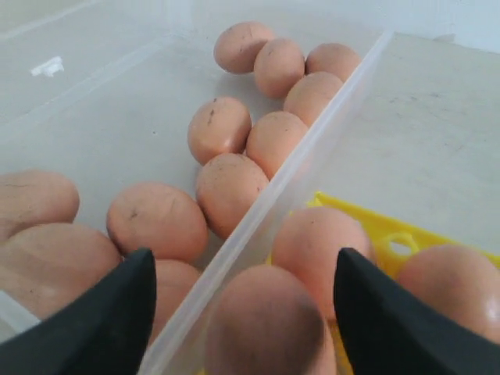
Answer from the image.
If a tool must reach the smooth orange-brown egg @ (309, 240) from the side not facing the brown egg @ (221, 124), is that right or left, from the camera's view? right
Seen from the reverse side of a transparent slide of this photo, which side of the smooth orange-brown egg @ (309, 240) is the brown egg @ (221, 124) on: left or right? right
